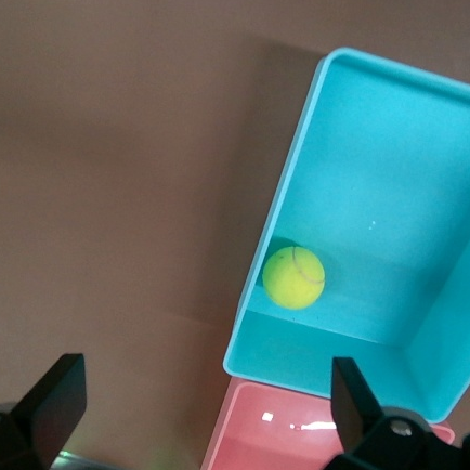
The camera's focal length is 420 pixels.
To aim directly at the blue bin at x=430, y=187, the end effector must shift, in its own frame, up.
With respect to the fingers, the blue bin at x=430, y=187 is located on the right.
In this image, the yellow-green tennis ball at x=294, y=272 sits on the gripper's right.
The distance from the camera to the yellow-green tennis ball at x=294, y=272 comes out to 0.409 m.
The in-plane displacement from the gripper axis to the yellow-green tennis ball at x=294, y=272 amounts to 0.066 m right and 0.026 m down.
